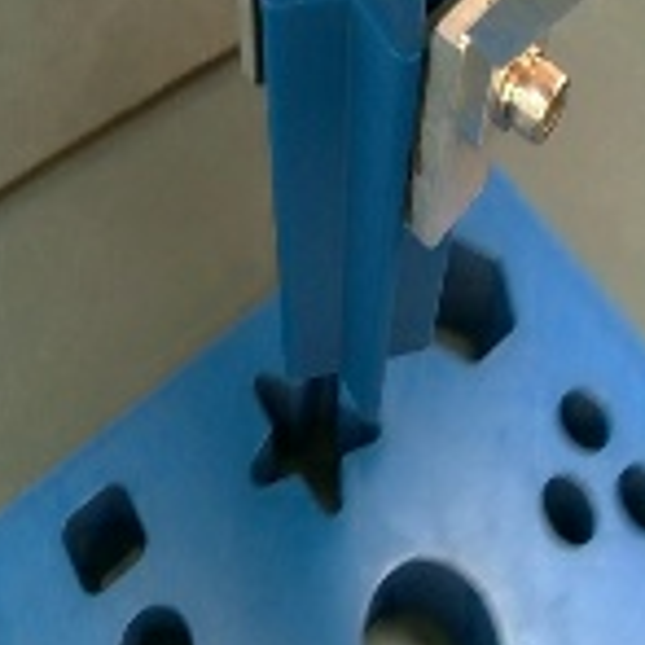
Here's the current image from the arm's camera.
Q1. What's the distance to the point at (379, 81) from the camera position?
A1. About 4.5 in

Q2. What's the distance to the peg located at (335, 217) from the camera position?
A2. About 5.7 in

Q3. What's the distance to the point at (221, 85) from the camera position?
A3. About 14.4 in

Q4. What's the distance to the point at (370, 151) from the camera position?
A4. About 4.9 in

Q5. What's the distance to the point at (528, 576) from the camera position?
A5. About 8.6 in

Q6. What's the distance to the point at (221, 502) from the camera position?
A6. About 8.8 in

